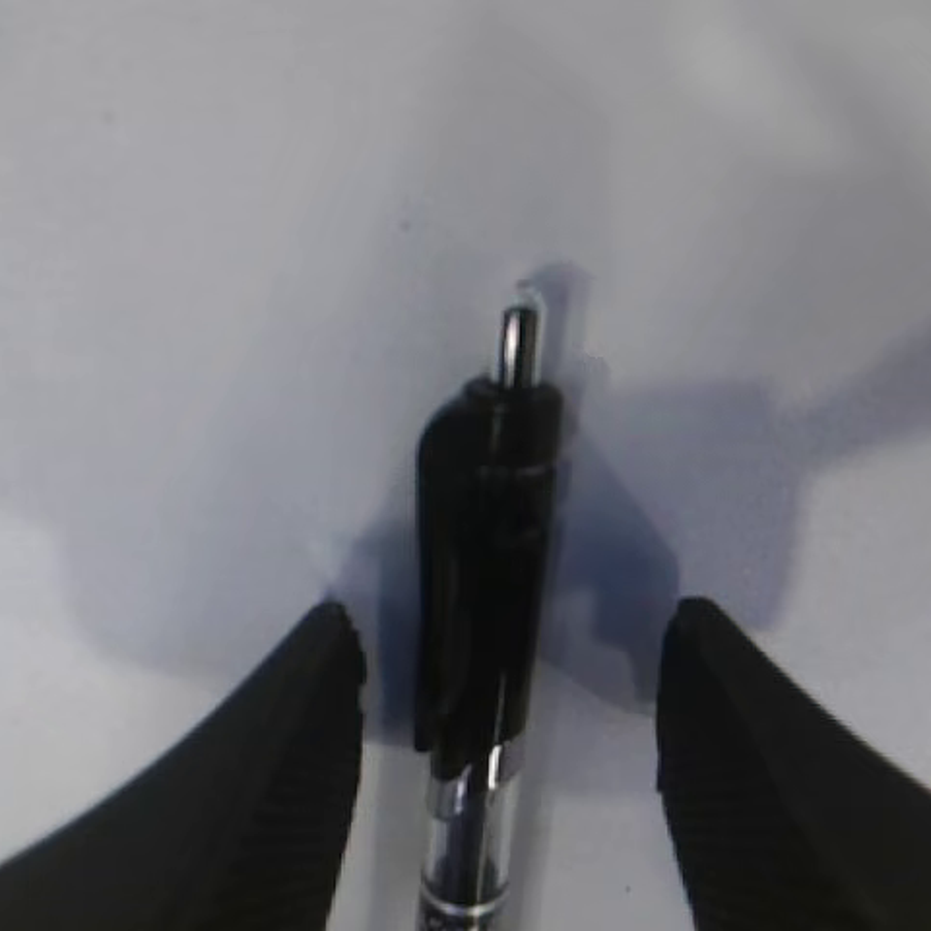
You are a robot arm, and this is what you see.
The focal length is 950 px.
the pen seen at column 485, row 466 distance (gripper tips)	28 mm.
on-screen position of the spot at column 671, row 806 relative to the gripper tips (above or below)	Below.
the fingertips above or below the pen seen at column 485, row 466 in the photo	Below.
